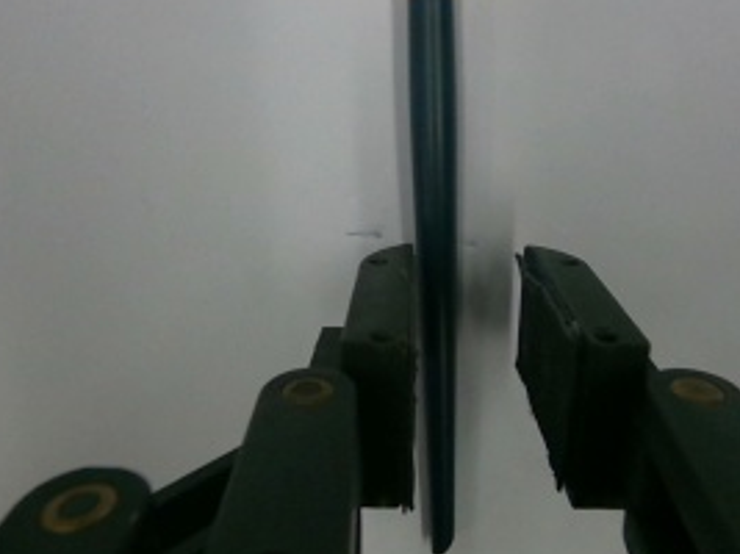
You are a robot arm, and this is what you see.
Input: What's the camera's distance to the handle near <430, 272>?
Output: 102 mm
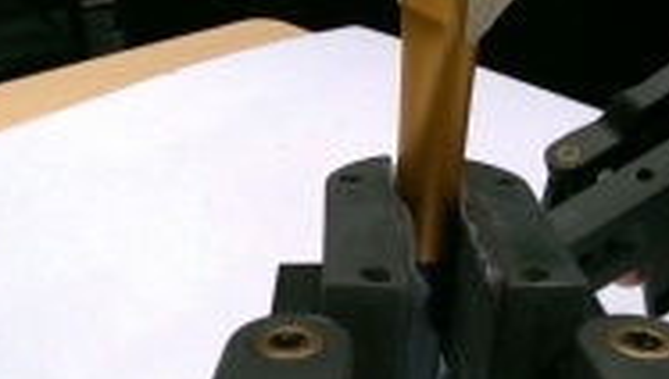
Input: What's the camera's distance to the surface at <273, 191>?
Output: 396 mm
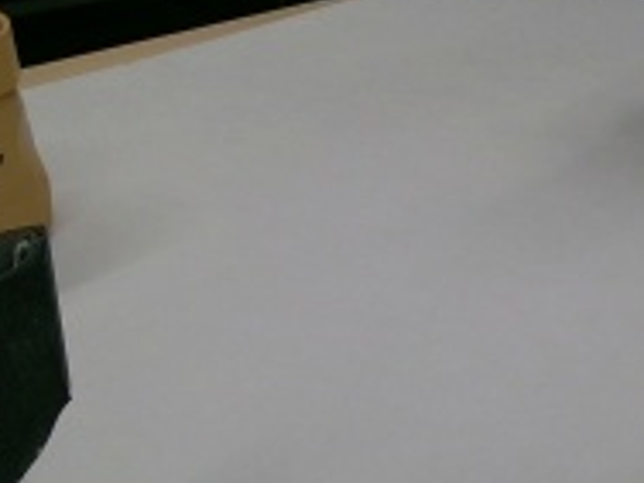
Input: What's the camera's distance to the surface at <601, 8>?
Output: 574 mm
